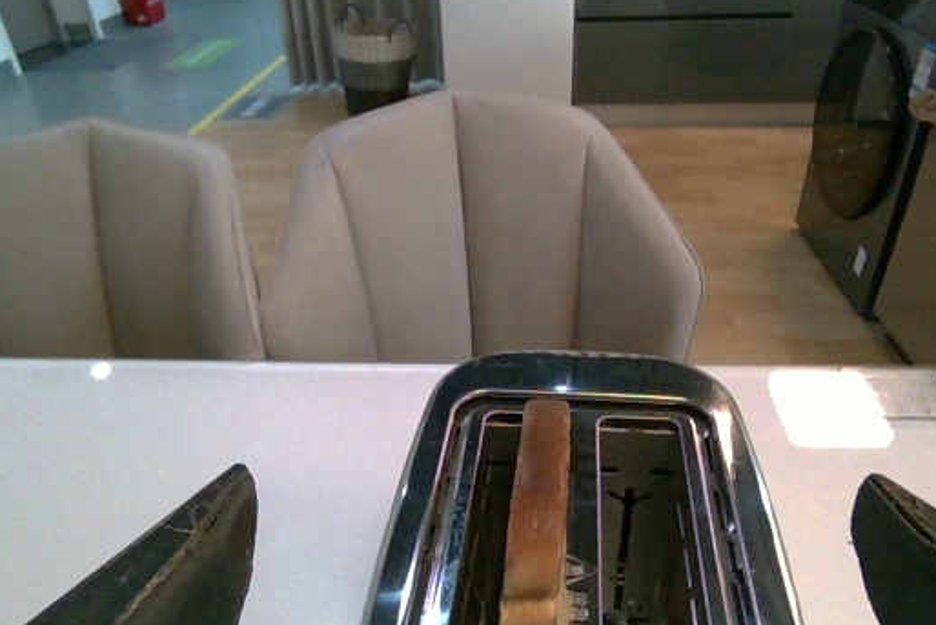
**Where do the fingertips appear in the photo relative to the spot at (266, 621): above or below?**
Above

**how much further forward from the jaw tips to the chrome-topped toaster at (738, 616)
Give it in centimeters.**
9.6 cm

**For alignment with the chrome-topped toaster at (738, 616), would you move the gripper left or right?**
Right

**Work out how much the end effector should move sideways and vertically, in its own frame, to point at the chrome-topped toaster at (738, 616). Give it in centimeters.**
Right: 7.9 cm; down: 14.7 cm

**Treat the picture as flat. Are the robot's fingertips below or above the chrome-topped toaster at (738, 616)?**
Above

